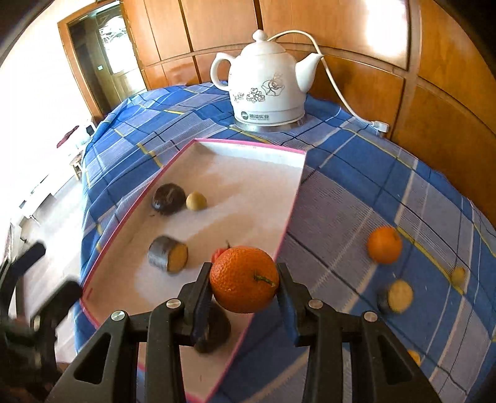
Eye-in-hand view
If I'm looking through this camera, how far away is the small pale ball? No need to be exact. About 222 mm.
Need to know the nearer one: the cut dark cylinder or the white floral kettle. The cut dark cylinder.
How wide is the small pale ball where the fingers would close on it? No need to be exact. About 26 mm.
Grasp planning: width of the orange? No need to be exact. About 38 mm.
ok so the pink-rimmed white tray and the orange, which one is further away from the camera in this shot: The pink-rimmed white tray.
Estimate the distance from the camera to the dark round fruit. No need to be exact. About 227 mm.
